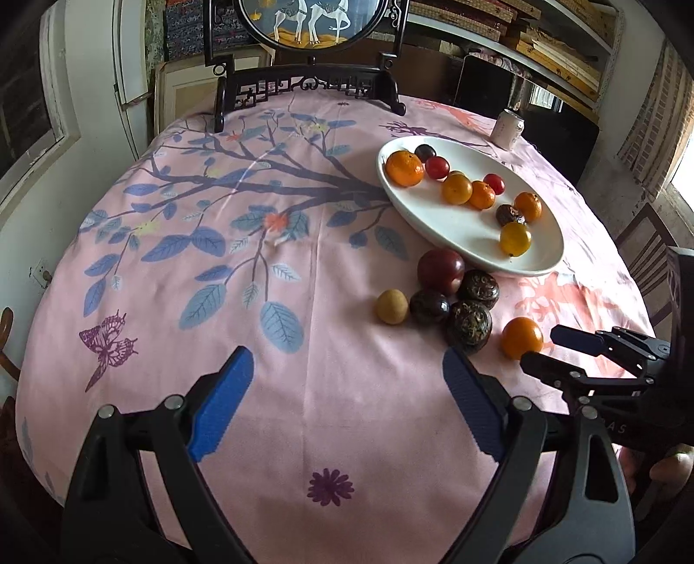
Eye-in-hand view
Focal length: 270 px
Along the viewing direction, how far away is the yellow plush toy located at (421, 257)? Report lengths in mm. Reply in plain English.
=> I don't see a yellow plush toy.
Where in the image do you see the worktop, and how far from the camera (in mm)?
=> (217, 278), 198 millimeters
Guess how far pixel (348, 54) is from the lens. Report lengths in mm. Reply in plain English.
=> 877 millimeters or so.
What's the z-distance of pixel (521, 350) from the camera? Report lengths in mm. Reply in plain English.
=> Roughly 169 millimeters.
